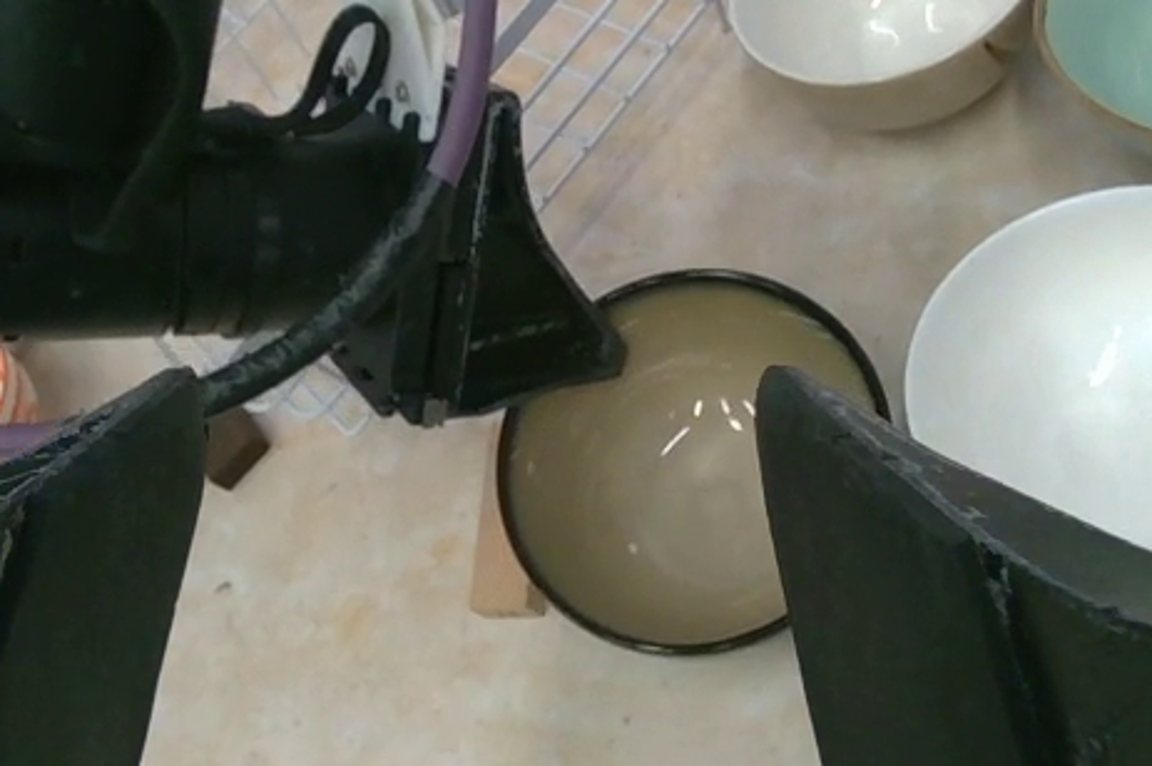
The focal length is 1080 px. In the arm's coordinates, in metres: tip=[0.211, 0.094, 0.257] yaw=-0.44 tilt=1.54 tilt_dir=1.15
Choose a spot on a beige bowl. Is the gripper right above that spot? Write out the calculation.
Beige bowl: pixel (635, 521)
Spot straight below the gripper: (896, 753)
Offset right in the picture ≈ -0.066 m
Offset up in the picture ≈ 0.076 m
Picture right, in the arm's axes = (cos(yaw), sin(yaw)) = (cos(-0.44), sin(-0.44)) = (0.905, -0.426)
Picture up, in the arm's axes = (-sin(yaw), cos(yaw)) = (0.426, 0.905)
Move = offset right × picture right + offset up × picture up = -0.066 × (0.905, -0.426) + 0.076 × (0.426, 0.905) = (-0.027, 0.097) m
Goal = tip + move = (0.211, 0.094) + (-0.027, 0.097) = (0.184, 0.191) m
Distance to move = √((-0.027)² + 0.097²) = 0.101 m
Lined up (within 0.02 m)? 0.101 ≥ 0.02, so no
